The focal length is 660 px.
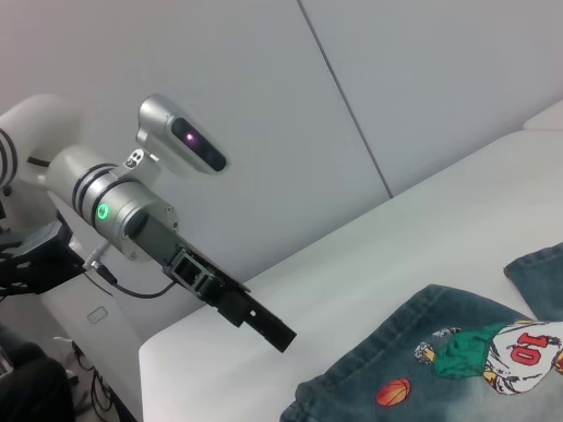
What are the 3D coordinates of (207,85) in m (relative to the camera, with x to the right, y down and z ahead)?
(-0.094, -0.160, 0.844)

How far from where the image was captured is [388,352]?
53.2 centimetres

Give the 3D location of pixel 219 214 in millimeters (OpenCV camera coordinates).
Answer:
(-82, 4, 881)

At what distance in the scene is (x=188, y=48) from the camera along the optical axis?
2.724ft

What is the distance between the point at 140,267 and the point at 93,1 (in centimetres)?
33.9

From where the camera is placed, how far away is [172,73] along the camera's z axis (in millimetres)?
832

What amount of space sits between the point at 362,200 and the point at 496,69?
0.260 m

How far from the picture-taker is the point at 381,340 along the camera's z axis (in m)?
0.548

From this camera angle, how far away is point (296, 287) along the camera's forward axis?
0.788 meters

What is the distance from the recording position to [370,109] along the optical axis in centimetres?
89.8

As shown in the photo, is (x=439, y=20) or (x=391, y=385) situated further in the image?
(x=439, y=20)

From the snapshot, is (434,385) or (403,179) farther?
(403,179)

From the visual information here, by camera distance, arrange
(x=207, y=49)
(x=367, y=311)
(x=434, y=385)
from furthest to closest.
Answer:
(x=207, y=49)
(x=367, y=311)
(x=434, y=385)

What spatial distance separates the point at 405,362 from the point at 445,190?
38.4 centimetres

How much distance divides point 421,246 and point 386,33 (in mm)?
323

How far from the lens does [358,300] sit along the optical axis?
66.3cm

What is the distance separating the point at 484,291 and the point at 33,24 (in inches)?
23.38

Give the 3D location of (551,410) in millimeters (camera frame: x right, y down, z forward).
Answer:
(158, 117, 390)

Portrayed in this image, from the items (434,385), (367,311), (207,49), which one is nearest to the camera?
(434,385)

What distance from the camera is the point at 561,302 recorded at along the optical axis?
0.488 metres

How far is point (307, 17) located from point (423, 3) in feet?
0.529

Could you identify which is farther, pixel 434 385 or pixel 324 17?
pixel 324 17

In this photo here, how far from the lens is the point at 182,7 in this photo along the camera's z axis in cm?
81.9
